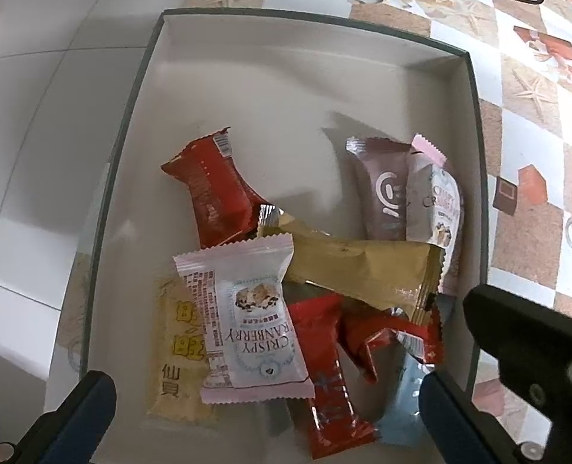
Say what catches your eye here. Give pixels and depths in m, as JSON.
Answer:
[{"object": "shallow white box", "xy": [299, 46], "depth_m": 0.230}, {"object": "tabletop", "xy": [541, 117], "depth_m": 0.234}]

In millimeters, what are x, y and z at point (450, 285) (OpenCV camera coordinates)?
(95, 29, 192)

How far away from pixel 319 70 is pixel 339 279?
145mm

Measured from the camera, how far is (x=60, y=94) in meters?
0.852

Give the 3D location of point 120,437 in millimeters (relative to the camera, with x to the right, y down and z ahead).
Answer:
(-99, 122, 176)

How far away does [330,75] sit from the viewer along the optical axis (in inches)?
8.99

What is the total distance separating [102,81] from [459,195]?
98.5cm

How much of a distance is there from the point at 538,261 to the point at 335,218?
0.501 ft

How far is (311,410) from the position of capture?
6.53 inches

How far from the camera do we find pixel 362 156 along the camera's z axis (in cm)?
20.5

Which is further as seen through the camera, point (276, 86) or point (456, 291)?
point (276, 86)

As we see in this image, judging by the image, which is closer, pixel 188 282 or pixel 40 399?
pixel 188 282

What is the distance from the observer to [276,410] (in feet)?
0.593

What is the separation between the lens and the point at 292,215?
0.208 metres

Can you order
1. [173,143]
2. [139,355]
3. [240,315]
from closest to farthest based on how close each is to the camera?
1. [240,315]
2. [139,355]
3. [173,143]

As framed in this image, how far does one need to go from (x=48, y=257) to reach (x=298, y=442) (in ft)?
2.746

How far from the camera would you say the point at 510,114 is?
9.16 inches

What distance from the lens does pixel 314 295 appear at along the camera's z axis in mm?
182
